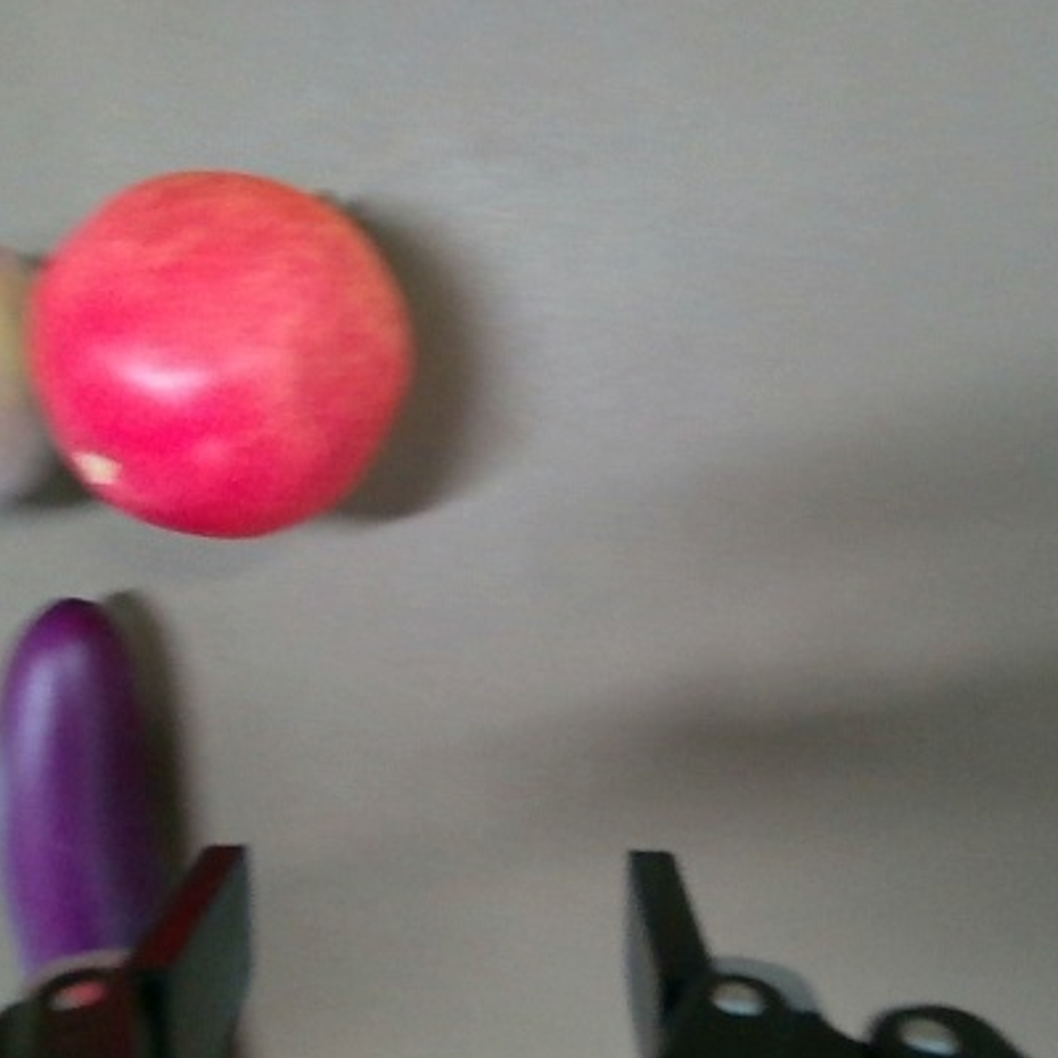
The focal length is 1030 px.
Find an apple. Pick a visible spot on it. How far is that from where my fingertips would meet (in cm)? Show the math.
Where the fingertips would meet: pixel (444, 900), depth: about 16.4 cm
Apple: pixel (220, 326), depth: about 18.9 cm
Forward = object depth - fingertip depth = 18.9 - 16.4 = 2.5 cm
Right of the fingertips: about -4.3 cm
Down from the fingertips: about -9.7 cm
Total distance = sqrt(forward^2 + right^2 + down^2) = sqrt(2.5^2 + (-4.3)^2 + (-9.7)^2) = 10.9 cm
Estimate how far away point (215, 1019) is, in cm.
13.8
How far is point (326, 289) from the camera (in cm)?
20.0
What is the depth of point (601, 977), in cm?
27.7
